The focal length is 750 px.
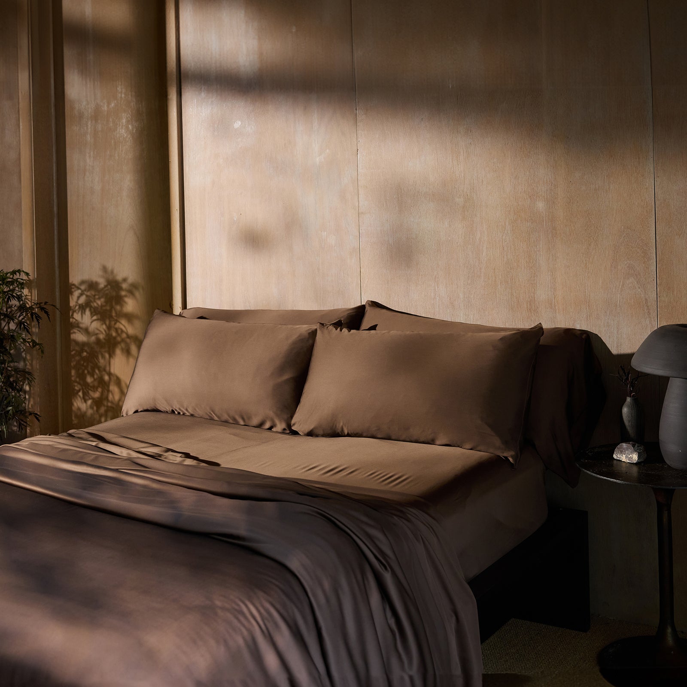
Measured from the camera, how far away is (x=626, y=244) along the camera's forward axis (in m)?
2.70

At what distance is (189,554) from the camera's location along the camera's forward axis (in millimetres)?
1614

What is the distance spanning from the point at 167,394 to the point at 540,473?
1544 mm

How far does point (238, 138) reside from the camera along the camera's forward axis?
146 inches

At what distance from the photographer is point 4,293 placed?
11.2 ft

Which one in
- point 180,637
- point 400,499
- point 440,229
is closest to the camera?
point 180,637

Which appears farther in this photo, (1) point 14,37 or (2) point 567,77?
(1) point 14,37

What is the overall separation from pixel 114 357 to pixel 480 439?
2264mm

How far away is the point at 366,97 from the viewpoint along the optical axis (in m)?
3.30

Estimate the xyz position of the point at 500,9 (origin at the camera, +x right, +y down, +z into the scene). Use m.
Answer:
(0.61, -1.31, 2.92)

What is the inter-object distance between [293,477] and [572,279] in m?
1.34

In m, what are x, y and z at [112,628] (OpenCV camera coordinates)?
(-0.41, 0.51, 1.33)

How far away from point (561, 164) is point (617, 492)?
124 centimetres

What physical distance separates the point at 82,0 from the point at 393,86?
1.73 meters

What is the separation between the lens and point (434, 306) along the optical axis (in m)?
3.13

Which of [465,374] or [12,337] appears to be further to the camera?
[12,337]

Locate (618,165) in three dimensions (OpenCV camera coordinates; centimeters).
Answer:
(100, -64, 271)

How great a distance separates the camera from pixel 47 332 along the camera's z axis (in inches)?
144

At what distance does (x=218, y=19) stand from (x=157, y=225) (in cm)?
110

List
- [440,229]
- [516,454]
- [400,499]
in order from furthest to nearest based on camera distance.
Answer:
[440,229] > [516,454] > [400,499]

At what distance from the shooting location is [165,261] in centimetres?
409

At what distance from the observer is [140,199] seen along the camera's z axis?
3990mm

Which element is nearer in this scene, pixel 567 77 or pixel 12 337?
pixel 567 77
